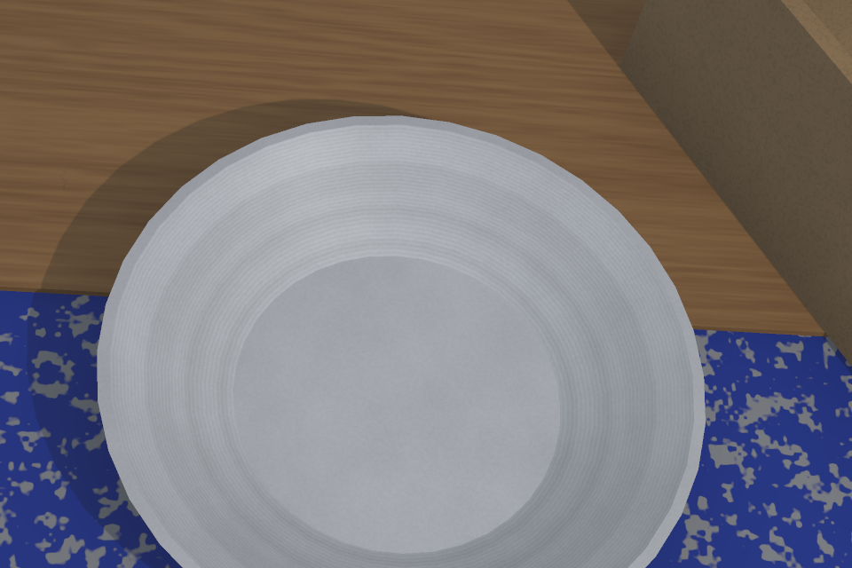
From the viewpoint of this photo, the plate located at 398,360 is 41.5cm away.
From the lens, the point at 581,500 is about 39.6cm away.
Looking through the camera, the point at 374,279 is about 42.7cm away.
